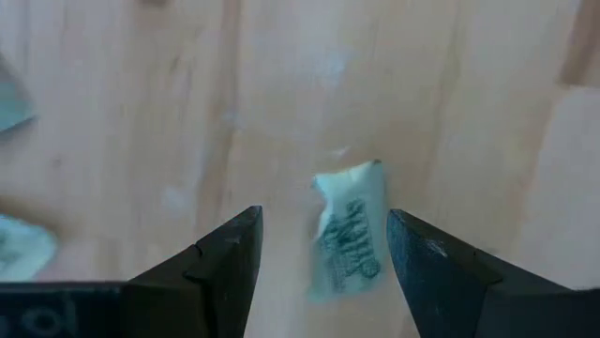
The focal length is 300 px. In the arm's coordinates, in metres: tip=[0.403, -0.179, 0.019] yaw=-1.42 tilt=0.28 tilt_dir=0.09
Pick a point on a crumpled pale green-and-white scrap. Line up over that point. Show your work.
Crumpled pale green-and-white scrap: pixel (349, 241)
Going straight down, the gripper lands at: (327, 217)
Gap right in the image ≈ 0.009 m
Gap up in the image ≈ -0.009 m
Image right, in the arm's axes = (cos(yaw), sin(yaw)) = (cos(-1.42), sin(-1.42)) = (0.150, -0.989)
Image up, in the arm's axes = (-sin(yaw), cos(yaw)) = (0.989, 0.150)
Move = gap right × image right + gap up × image up = 0.009 × (0.150, -0.989) + (-0.009) × (0.989, 0.150) = (-0.008, -0.010) m
Goal = tip + move = (0.403, -0.179) + (-0.008, -0.010) = (0.395, -0.189) m
Length of the move = √((-0.008)² + (-0.010)²) = 0.013 m
Lined up already (within 0.02 m)? 0.013 < 0.02, so yes
